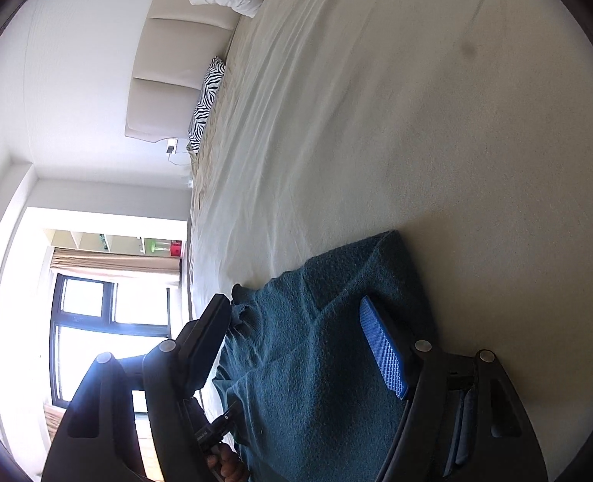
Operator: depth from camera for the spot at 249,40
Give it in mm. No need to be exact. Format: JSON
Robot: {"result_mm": 573}
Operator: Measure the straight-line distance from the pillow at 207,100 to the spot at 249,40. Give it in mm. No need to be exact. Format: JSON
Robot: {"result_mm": 749}
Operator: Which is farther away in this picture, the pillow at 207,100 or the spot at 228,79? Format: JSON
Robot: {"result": "pillow at 207,100"}
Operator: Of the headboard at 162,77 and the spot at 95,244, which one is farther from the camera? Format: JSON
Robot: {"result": "spot at 95,244"}
